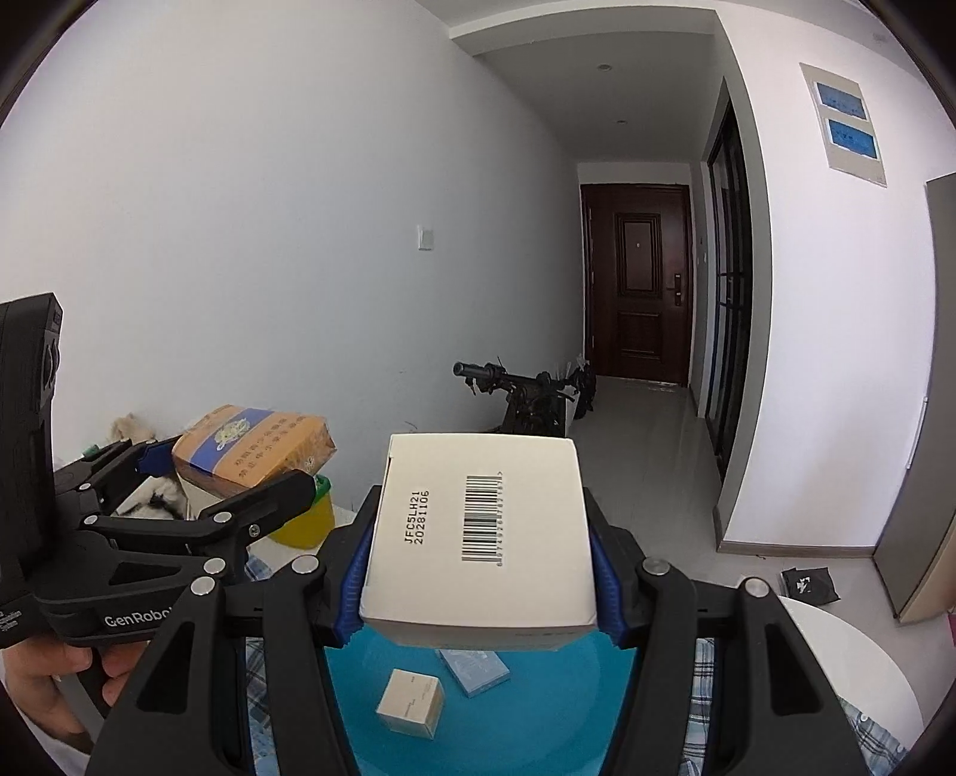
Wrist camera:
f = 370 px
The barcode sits 8.7 cm from the camera.
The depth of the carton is 13.7 cm.
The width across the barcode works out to 1.0 cm.
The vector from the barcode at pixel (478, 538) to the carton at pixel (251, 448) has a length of 11.1 cm.
